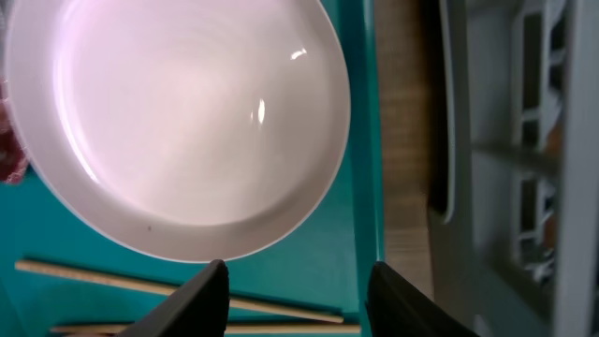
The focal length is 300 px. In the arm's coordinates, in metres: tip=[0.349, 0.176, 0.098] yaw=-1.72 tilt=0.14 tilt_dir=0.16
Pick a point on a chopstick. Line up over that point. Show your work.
Chopstick: at (30, 266)
Where the gripper would land: (303, 182)
Offset right in the image ≈ -0.200 m
Offset up in the image ≈ -0.075 m
Image right, in the arm's axes = (cos(yaw), sin(yaw)) = (cos(-1.72), sin(-1.72)) = (-0.149, -0.989)
Image up, in the arm's axes = (-sin(yaw), cos(yaw)) = (0.989, -0.149)
Move = offset right × image right + offset up × image up = -0.200 × (-0.149, -0.989) + (-0.075) × (0.989, -0.149) = (-0.044, 0.209) m
Target = tip + move = (0.349, 0.176) + (-0.044, 0.209) = (0.305, 0.385) m
Distance to move = √((-0.044)² + 0.209²) = 0.214 m
Already lined up (within 0.02 m)? 0.214 ≥ 0.02, so no
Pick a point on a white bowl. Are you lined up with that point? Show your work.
White bowl: at (180, 95)
Where the gripper would land: (303, 182)
Offset right in the image ≈ -0.071 m
Offset up in the image ≈ 0.050 m
Image right, in the arm's axes = (cos(yaw), sin(yaw)) = (cos(-1.72), sin(-1.72)) = (-0.149, -0.989)
Image up, in the arm's axes = (-sin(yaw), cos(yaw)) = (0.989, -0.149)
Move = offset right × image right + offset up × image up = -0.071 × (-0.149, -0.989) + 0.050 × (0.989, -0.149) = (0.060, 0.063) m
Target = tip + move = (0.349, 0.176) + (0.060, 0.063) = (0.409, 0.239) m
Distance to move = √(0.060² + 0.063²) = 0.087 m
Lined up (within 0.02 m)? 0.087 ≥ 0.02, so no
